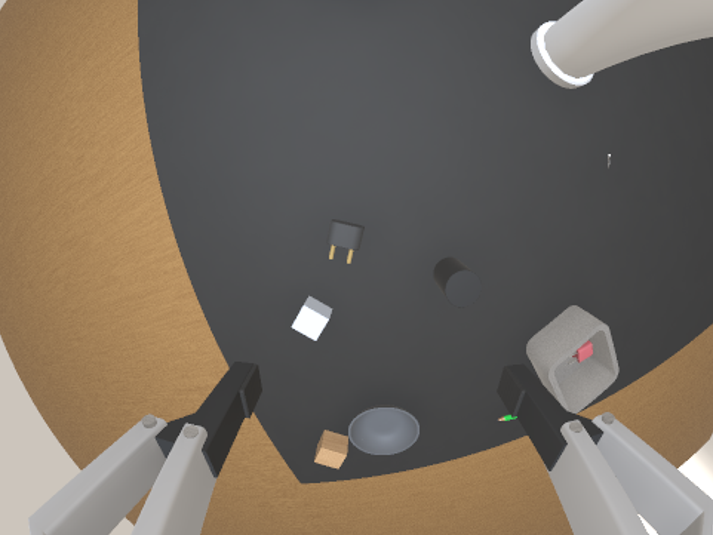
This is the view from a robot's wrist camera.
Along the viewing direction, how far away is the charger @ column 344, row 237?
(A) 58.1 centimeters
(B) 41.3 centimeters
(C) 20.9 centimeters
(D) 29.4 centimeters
D
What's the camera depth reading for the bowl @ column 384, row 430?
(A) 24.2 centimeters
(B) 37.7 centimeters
B
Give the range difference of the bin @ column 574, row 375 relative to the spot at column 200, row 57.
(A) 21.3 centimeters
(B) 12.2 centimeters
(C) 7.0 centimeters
C
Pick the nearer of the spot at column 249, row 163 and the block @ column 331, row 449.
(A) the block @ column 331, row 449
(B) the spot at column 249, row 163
B
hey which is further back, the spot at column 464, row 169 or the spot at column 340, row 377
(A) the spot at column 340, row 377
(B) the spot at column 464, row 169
A
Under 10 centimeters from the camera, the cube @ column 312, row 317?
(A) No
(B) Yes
A
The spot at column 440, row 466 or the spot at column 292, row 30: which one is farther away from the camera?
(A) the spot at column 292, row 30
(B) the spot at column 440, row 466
B
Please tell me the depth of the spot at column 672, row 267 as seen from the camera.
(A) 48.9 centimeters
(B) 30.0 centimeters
B
